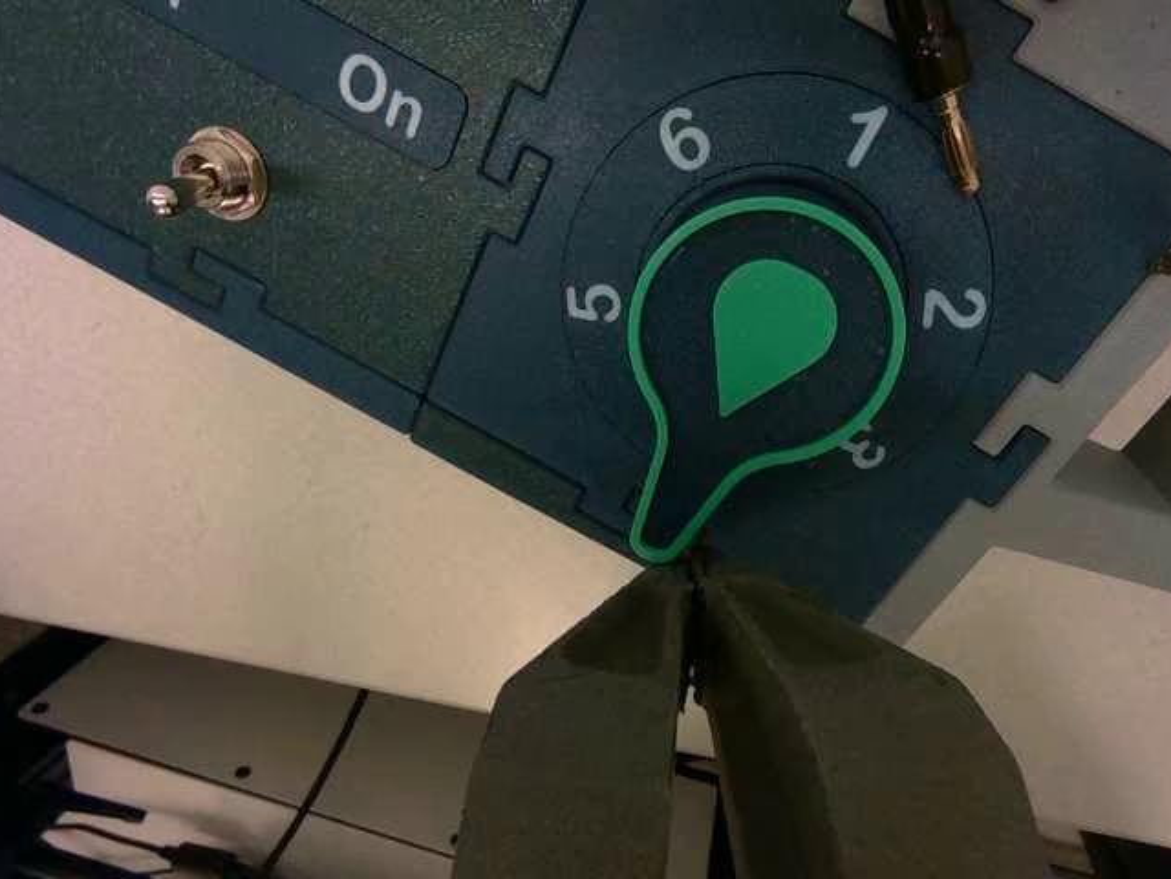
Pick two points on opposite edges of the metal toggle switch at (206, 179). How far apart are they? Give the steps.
Actual span ≈ 1.5 cm
Opposite edges: (205, 210), (210, 128)
Span in pixels = √((210 − 205)² + (210 − 128)²) = 82 px
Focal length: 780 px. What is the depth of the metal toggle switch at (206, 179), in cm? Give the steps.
Distance = focal length × actual span ÷ span in pixels = 780 × 1.5 ÷ 82 = 14.3 cm
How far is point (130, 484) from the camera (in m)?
0.298
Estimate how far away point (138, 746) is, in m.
0.491
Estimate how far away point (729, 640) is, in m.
0.108
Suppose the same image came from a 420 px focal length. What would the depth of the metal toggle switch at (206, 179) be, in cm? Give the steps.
Distance = focal length × actual span ÷ span in pixels = 420 × 1.5 ÷ 82 = 7.7 cm
